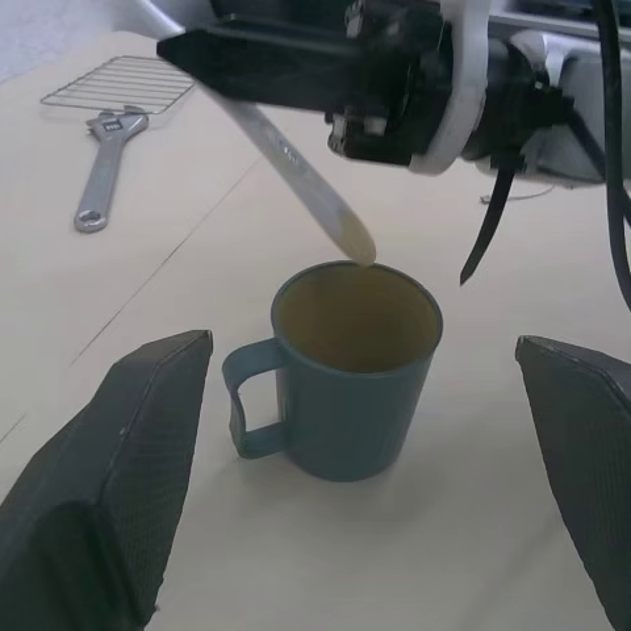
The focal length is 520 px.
The dark teal-blue cylindrical mug — real length? Use a full sentence. The length of the dark teal-blue cylindrical mug is about 11.1 centimetres.
Find the distance between the dark teal-blue cylindrical mug at pixel <362, 384> and the silver wrench at pixel <113, 128>. Use a full sentence. distance from the dark teal-blue cylindrical mug at pixel <362, 384> to the silver wrench at pixel <113, 128> is roughly 47.9 centimetres
Give the depth of the silver wrench relative to the camera. Use a full sentence. Measured from the camera, the silver wrench is 55.9 centimetres away.
